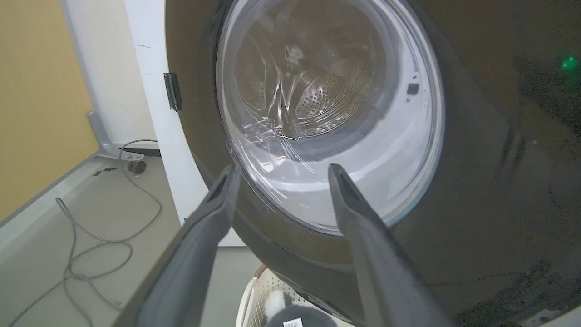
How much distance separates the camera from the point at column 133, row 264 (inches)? 23.6 inches.
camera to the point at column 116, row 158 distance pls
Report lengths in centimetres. 97.4 centimetres.
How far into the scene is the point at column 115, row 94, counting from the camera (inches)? Estimated at 35.4 inches.
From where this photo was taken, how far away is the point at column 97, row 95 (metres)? Its depth is about 0.898 metres.
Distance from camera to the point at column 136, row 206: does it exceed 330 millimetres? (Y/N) Y
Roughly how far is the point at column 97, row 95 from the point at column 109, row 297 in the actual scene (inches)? I get 31.2 inches.
